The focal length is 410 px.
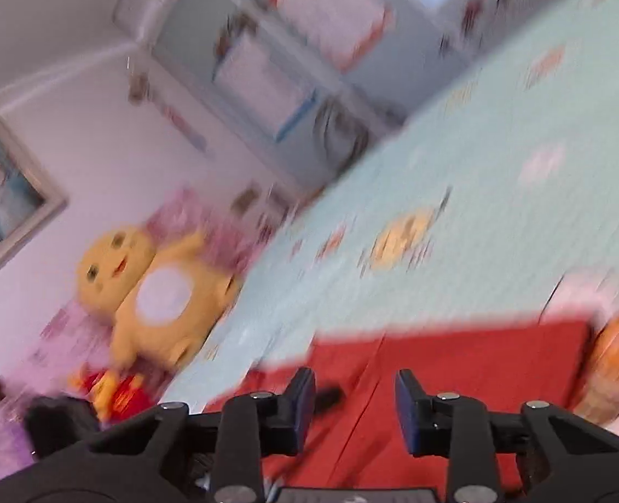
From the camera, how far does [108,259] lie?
53.63 inches

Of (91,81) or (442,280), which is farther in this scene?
(91,81)

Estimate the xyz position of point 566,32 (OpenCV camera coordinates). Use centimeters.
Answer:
(47.1, -43.5, 58.2)

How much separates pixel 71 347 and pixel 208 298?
23.22 inches

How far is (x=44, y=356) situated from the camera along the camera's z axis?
49.41 inches

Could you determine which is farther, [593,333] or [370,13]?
[370,13]

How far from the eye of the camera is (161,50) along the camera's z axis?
2.425 meters

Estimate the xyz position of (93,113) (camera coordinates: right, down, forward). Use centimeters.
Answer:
(-124.7, -79.4, 199.6)

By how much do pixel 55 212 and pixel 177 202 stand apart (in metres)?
0.623

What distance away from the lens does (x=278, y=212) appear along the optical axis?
2290 millimetres

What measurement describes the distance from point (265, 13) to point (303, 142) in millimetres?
840

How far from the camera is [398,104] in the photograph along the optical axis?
2086mm

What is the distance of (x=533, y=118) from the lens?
0.427 m

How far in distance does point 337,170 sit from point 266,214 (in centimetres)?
54.9

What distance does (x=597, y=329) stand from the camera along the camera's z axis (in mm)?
162

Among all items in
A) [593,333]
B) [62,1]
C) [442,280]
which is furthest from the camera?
[62,1]

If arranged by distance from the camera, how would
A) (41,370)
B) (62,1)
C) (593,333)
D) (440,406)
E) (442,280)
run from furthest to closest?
(62,1) > (41,370) > (442,280) > (593,333) > (440,406)

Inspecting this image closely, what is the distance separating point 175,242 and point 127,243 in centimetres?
19.6

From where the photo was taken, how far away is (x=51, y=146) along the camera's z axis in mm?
1764

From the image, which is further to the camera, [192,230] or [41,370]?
[192,230]

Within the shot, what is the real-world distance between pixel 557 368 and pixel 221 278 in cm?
138.7

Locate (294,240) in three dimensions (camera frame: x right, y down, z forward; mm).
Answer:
(-46, -36, 1272)

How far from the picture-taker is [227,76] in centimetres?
237.7
